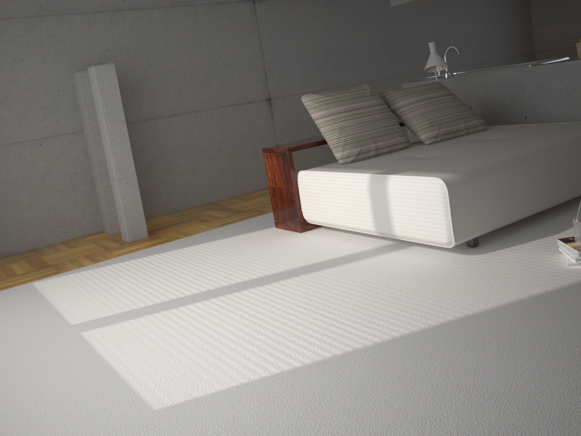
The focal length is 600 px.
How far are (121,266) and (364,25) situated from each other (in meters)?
5.13

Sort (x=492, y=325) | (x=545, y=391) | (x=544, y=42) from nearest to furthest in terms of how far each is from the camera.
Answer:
(x=545, y=391), (x=492, y=325), (x=544, y=42)

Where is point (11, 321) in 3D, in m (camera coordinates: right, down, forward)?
(-1.81, 0.67, 3.89)

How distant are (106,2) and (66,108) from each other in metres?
1.23

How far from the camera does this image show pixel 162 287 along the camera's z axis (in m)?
4.10

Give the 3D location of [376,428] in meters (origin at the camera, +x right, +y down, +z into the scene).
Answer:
(0.29, 0.72, 2.13)

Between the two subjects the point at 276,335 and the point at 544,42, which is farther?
the point at 544,42

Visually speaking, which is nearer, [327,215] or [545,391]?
[545,391]

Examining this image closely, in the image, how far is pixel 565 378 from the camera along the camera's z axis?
7.37 ft

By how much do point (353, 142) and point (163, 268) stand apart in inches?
70.8

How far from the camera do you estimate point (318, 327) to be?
304 centimetres

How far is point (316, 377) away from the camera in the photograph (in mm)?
2538

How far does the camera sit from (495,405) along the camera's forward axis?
214 centimetres

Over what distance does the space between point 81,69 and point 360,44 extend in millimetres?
3835

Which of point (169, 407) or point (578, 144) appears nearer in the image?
point (169, 407)

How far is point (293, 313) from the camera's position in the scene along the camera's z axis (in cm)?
327

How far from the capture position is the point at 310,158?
7.87 metres

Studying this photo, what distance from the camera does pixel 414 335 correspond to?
2777mm

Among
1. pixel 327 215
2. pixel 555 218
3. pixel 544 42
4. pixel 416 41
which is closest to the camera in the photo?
pixel 555 218

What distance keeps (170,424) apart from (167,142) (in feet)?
15.7

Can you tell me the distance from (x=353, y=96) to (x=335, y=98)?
175 millimetres

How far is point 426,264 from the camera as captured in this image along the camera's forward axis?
371cm

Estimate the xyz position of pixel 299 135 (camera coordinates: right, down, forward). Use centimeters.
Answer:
(11, -108, 774)
